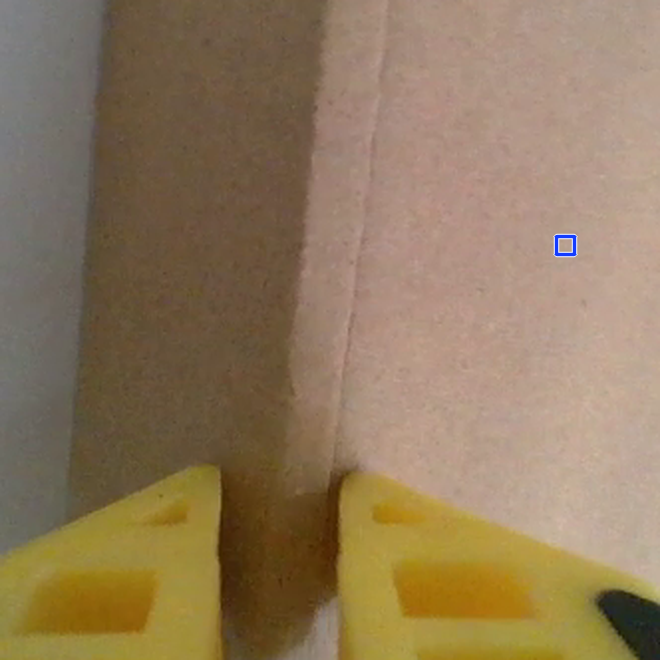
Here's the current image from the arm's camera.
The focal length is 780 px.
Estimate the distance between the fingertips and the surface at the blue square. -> 6.1cm
